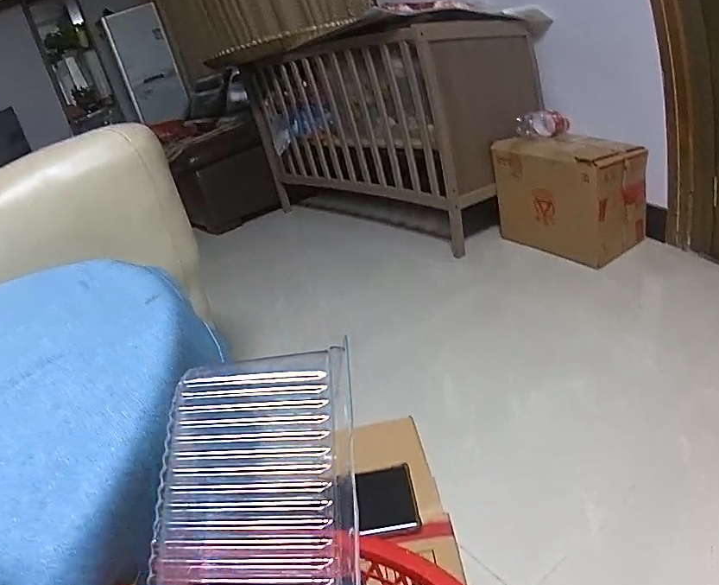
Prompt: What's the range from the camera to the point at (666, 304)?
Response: I'd estimate 148.7 centimetres.

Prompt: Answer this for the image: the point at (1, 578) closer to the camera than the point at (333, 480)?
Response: No.

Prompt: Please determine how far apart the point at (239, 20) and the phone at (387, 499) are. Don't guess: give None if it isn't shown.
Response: They're about 362.1 centimetres apart.

